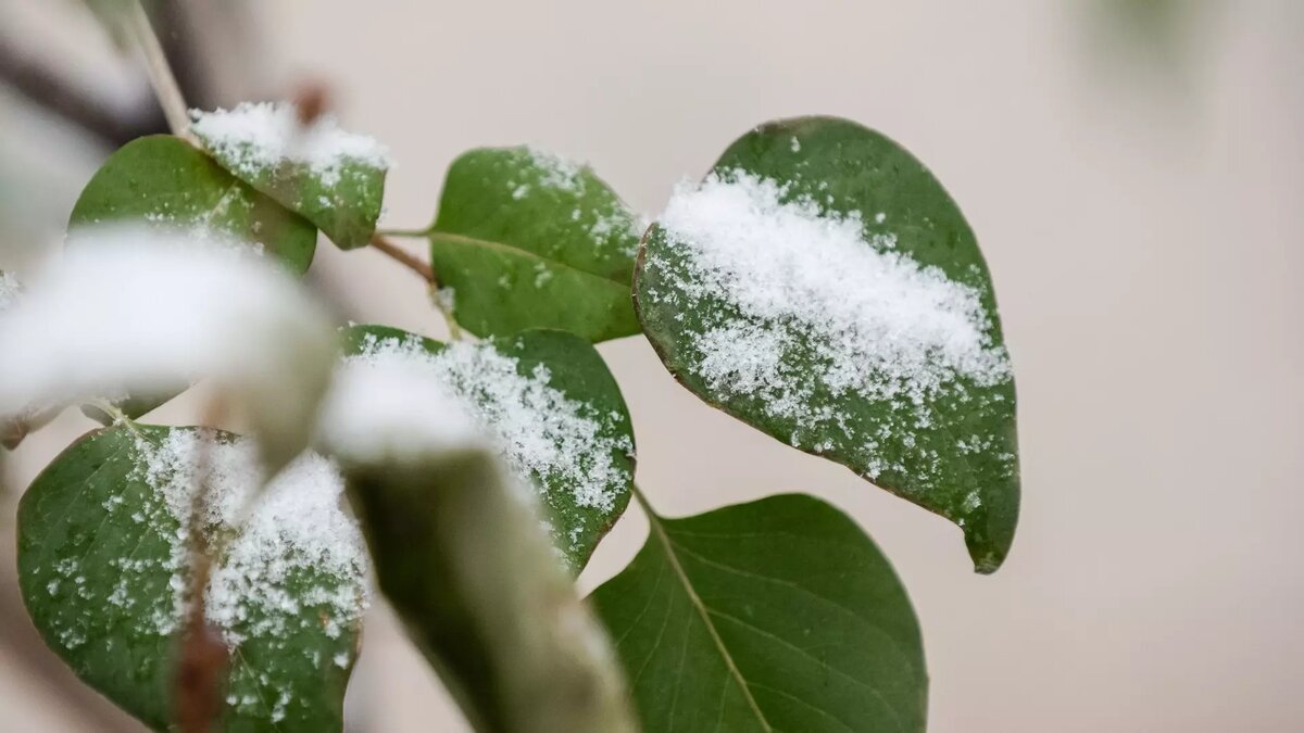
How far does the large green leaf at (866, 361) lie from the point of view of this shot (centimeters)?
Maybe 14.4 centimeters.

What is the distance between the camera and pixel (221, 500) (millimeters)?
Around 139 millimeters.

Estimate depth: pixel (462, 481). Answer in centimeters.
About 10.5 centimeters.

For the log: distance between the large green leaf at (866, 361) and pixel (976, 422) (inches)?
Somewhere around 0.5 inches.

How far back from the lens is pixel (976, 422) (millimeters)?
Approximately 142 millimeters.

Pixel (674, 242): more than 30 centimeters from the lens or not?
No

